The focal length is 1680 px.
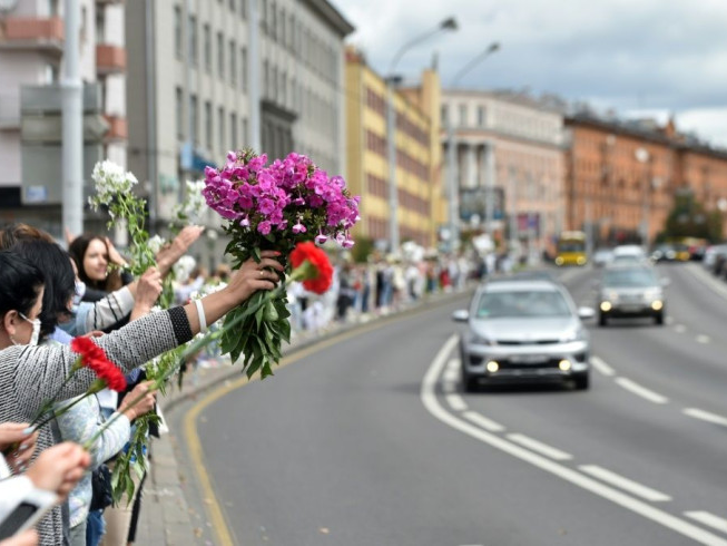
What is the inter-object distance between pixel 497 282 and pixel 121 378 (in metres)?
21.6

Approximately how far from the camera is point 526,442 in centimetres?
1595

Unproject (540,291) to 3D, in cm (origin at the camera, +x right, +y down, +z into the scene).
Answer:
(254, 26, 2412)

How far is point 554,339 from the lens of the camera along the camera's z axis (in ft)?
72.5

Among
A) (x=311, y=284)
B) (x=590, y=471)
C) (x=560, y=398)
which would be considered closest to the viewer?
(x=311, y=284)

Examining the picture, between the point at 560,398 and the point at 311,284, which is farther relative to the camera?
the point at 560,398

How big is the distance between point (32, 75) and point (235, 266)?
4347 centimetres

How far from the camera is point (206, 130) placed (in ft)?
210

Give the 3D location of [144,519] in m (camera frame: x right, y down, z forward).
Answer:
(-1.40, 1.57, 10.71)

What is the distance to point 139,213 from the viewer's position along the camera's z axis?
26.4 ft

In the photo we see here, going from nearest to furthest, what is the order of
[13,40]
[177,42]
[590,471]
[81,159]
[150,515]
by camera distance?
[150,515]
[590,471]
[81,159]
[13,40]
[177,42]

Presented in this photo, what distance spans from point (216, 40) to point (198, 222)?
5815 centimetres

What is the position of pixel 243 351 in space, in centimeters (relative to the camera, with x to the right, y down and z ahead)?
(-40, 26, 555)

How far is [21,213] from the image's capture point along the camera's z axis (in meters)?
47.3

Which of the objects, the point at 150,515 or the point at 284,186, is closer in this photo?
the point at 284,186

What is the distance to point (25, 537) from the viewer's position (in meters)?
3.53

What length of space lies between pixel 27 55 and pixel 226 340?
43.5 metres

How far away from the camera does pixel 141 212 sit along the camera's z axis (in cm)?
810

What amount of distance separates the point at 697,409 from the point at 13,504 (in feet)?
56.1

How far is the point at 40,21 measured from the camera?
46569 millimetres

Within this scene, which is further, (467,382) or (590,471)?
(467,382)

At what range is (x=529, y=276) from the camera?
4038 centimetres

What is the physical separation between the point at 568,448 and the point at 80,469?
12.2 metres
